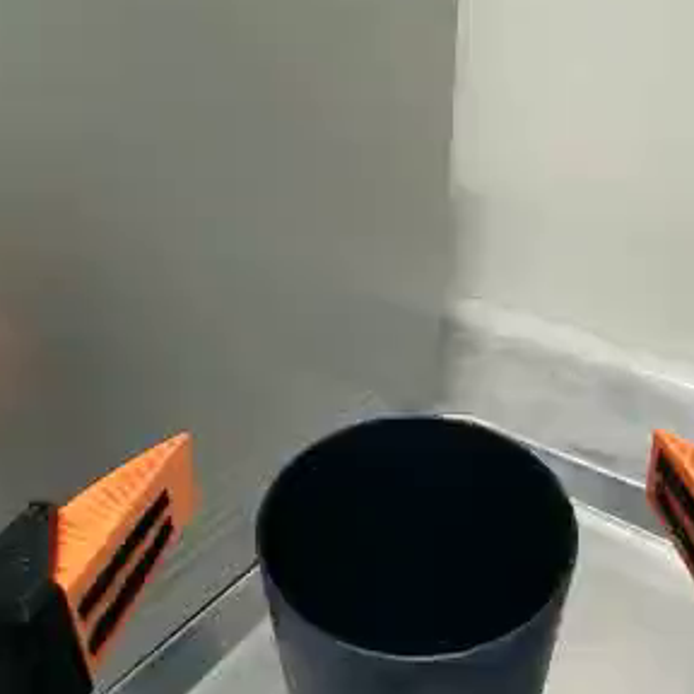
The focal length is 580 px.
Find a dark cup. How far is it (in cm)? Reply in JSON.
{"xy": [413, 536], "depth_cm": 21.6}
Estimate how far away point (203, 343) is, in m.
0.243
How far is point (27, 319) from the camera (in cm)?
18.2
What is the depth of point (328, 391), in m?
0.326
